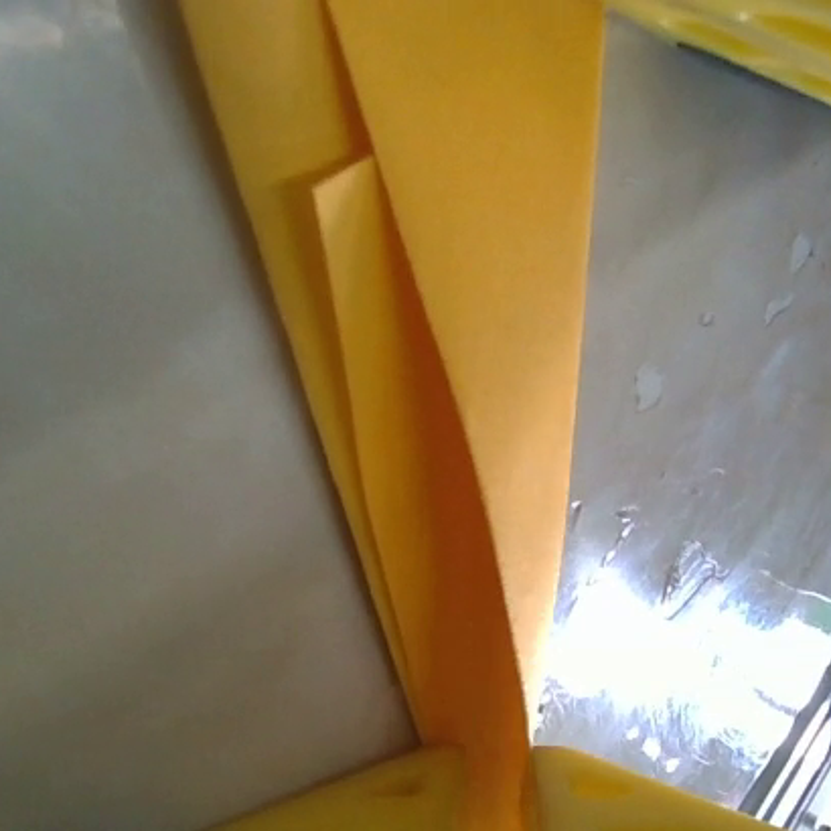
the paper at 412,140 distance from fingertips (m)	0.070
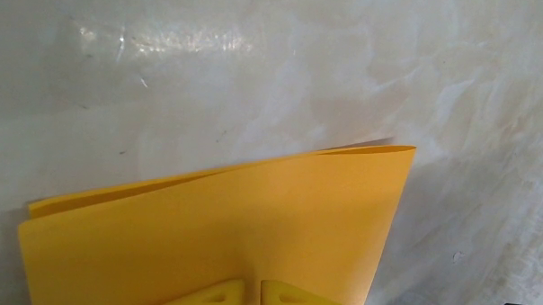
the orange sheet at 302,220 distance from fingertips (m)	0.024
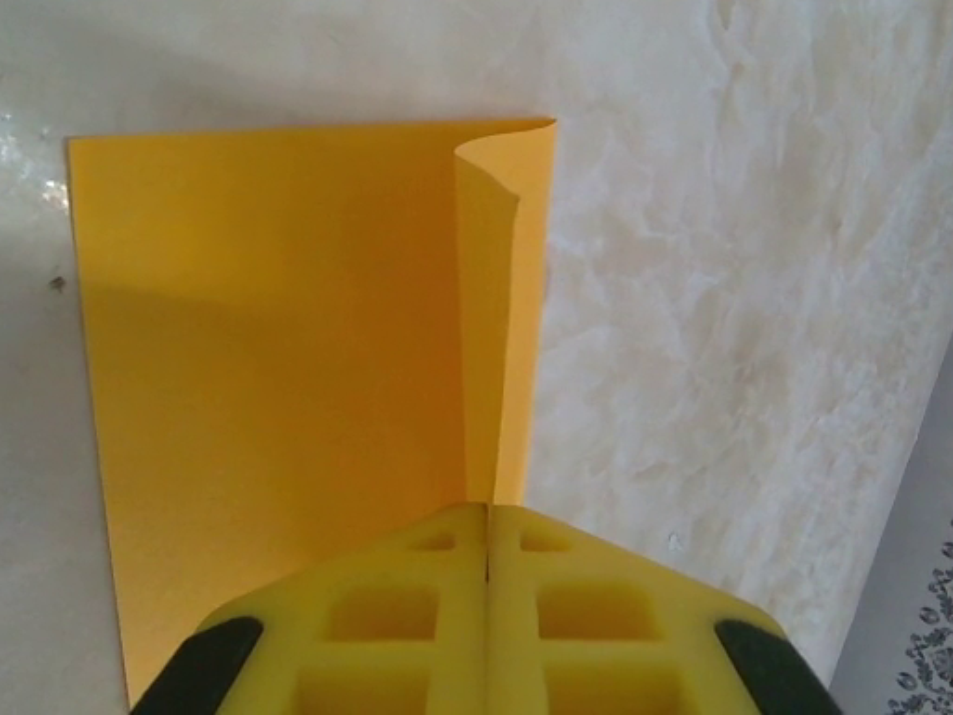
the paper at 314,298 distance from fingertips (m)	0.051
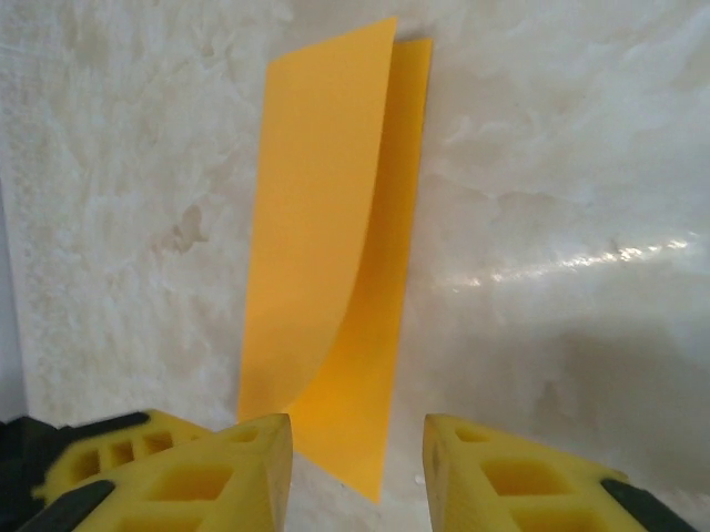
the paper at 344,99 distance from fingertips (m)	0.138
